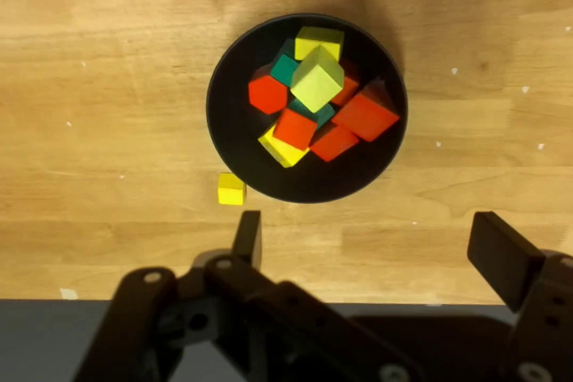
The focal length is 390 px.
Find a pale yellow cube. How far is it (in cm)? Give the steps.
Position in the image: (316, 90)
Edges: (297, 99), (336, 60)
Span in the image = √((336 − 297)² + (99 − 60)²) = 55 px
Physical span ≈ 4.4 cm
Depth = focal length × physical span / span in the image = 390 × 4.4 / 55 = 31.2 cm
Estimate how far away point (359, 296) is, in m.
0.549
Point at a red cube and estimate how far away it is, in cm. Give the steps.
Position in the image: (268, 96)
Edges: (253, 74), (279, 111)
Span in the image = √((279 − 253)² + (111 − 74)²) = 45 px
Physical span ≈ 4.0 cm
Depth = focal length × physical span / span in the image = 390 × 4.0 / 45 = 34.7 cm
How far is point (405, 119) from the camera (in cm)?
32.8
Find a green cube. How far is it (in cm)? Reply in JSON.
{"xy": [284, 70], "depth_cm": 33.6}
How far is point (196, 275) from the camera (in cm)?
11.5
